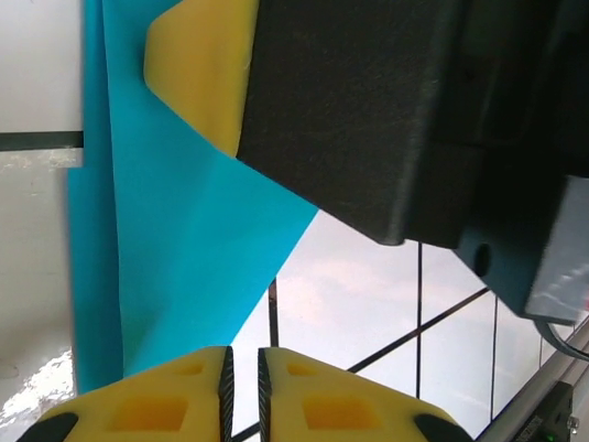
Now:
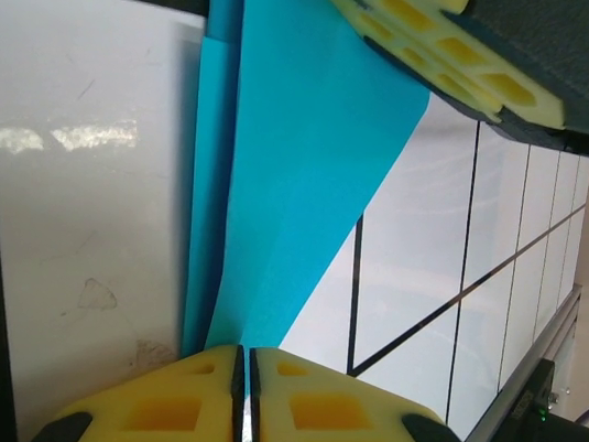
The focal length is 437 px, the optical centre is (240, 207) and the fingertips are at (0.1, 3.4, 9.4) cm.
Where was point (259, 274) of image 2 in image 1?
[157, 338]
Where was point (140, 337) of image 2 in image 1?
[42, 395]
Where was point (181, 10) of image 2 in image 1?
[59, 147]
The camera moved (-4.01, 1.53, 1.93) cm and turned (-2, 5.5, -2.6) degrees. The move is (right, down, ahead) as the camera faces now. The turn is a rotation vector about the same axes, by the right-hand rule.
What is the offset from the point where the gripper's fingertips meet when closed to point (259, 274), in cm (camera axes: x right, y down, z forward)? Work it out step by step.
In image 1: (157, 338)
Lens distortion: small
With the camera's turn undone = (157, 338) rotated by (2, -5.5, 2.6) degrees = (108, 320)
Parallax in x = 108 - 259 = -151 px
Pixels from centre = 108 - 240 = -132 px
Depth = (focal length × move right - pixels from centre × move ahead) / parallax = (437 × (-4.01) - (-132) × 1.93) / (-151) = (-1752.37 - (-254.76)) / (-151) = -1497.61 / (-151) = 9.9 cm
Right of the camera = (x - centre x) × depth / focal length = (259 - 240) × 9.9 / 437 = 0.4 cm
Down from the camera = (y - centre y) × depth / focal length = (274 - 207) × 9.9 / 437 = 1.5 cm
From the fingertips = (right, down, depth) - fingertips = (0.4, 1.5, 9.9) - (0.1, 3.4, 9.4) = (0.3, -1.9, 0.5) cm
Between the fingers? maybe
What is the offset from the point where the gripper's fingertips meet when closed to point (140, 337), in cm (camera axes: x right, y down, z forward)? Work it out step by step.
In image 1: (42, 395)
Lens distortion: small
With the camera's turn undone = (42, 395) rotated by (2, -5.5, 2.6) degrees = (-16, 376)
Parallax in x = -16 - 140 = -156 px
Pixels from centre = -16 - 240 = -256 px
Depth = (focal length × move right - pixels from centre × move ahead) / parallax = (437 × (-4.01) - (-256) × 1.93) / (-156) = (-1752.37 - (-494.08)) / (-156) = -1258.29 / (-156) = 8.1 cm
Right of the camera = (x - centre x) × depth / focal length = (140 - 240) × 8.1 / 437 = -1.9 cm
Down from the camera = (y - centre y) × depth / focal length = (337 - 207) × 8.1 / 437 = 2.4 cm
From the fingertips = (right, down, depth) - fingertips = (-1.9, 2.4, 8.1) - (0.1, 3.4, 9.4) = (-2.0, -1.0, -1.3) cm
Between the fingers? maybe
